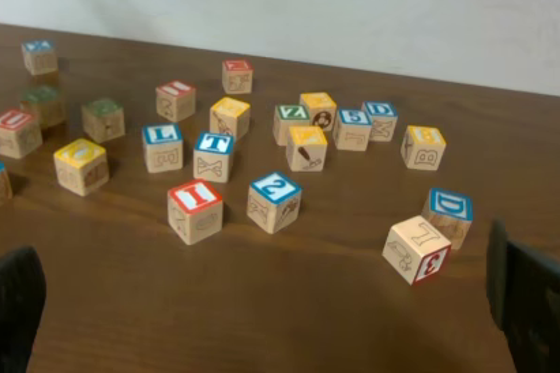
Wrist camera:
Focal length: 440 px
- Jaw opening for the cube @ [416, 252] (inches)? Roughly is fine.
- 2 inches
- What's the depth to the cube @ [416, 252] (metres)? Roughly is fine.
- 0.29 metres
